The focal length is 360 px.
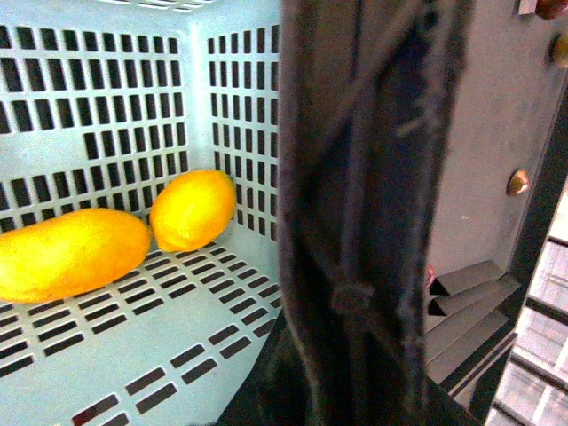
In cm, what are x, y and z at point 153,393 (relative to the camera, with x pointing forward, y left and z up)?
(20.4, 7.5, -10.2)

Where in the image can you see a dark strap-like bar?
(374, 213)

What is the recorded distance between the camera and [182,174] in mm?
319

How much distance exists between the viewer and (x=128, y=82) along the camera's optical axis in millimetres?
279

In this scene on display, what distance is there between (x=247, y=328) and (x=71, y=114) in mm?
203

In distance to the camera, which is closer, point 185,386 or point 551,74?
point 185,386

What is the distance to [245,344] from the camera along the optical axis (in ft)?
0.775

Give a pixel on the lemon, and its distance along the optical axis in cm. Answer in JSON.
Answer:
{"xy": [192, 209], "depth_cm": 29.0}

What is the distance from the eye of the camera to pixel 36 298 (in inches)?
9.43

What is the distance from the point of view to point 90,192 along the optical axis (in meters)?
0.283

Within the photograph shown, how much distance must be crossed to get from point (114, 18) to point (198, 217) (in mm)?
160

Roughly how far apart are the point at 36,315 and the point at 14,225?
0.068 m

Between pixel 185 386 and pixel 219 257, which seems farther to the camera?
pixel 219 257

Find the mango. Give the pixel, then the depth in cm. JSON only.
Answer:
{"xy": [67, 254], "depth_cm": 24.0}

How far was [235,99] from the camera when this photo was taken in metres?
0.293

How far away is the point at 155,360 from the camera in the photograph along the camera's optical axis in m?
0.224

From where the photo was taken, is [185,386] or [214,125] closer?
[185,386]

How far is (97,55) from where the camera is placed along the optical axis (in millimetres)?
258

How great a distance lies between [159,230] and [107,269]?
0.051m

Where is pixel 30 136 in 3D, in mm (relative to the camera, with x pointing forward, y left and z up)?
(246, 177, 57)
